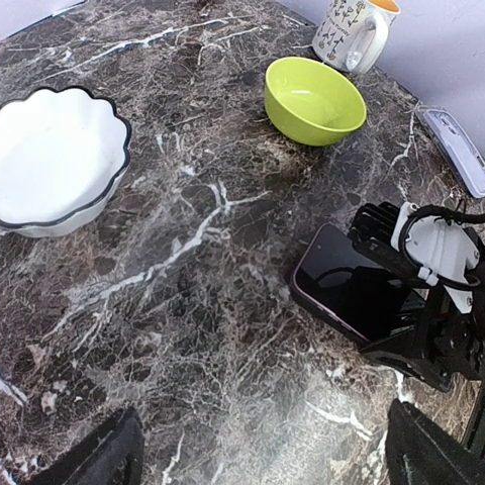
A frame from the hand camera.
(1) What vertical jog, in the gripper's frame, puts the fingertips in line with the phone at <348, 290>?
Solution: It's 66 millimeters down.
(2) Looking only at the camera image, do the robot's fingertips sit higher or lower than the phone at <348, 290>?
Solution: In the camera image, the robot's fingertips appear lower than the phone at <348, 290>.
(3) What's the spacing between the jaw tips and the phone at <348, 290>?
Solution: About 209 millimeters from the phone at <348, 290>.
